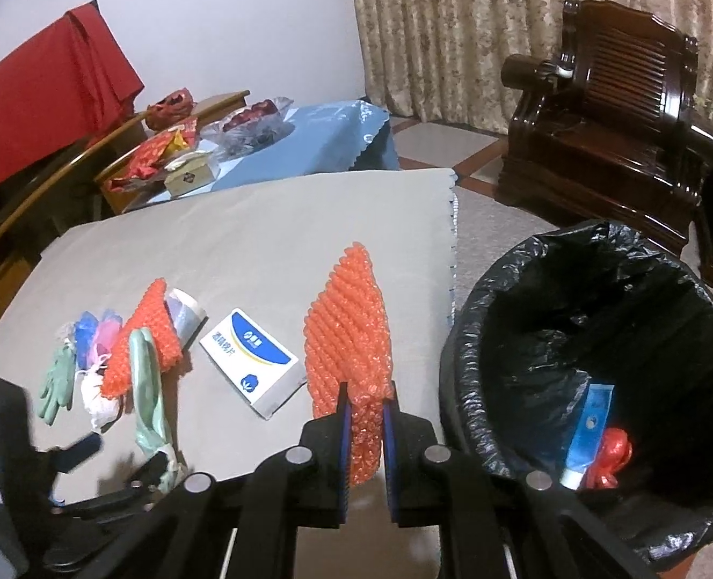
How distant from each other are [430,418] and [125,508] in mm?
227

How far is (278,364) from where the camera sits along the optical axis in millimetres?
261

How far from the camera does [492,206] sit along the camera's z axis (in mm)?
1281

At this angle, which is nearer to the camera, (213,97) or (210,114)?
(210,114)

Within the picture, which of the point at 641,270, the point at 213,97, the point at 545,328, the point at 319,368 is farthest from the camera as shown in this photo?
the point at 213,97

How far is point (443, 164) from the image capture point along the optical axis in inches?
63.44

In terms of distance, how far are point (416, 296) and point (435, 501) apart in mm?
275

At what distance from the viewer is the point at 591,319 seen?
0.328 metres

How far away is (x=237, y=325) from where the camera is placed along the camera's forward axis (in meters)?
0.302

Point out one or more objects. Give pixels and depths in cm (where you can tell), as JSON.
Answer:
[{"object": "blue tube", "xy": [589, 432], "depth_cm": 29.5}, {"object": "dark wooden armchair", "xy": [608, 118], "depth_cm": 105.0}, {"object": "orange foam net sleeve", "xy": [350, 333]}, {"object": "black-lined trash bin", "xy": [602, 371], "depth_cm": 31.9}]

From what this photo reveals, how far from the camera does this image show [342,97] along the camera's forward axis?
7.453ft

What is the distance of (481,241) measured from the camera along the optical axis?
1.137 metres

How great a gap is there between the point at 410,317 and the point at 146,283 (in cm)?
41.5

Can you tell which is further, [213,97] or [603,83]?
[213,97]

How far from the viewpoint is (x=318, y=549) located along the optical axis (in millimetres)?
179

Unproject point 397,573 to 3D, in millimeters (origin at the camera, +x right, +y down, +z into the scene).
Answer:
(26, 191, 160)

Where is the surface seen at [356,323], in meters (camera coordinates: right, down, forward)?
(0.000, 0.015, 0.146)

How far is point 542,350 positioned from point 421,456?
36.1 cm
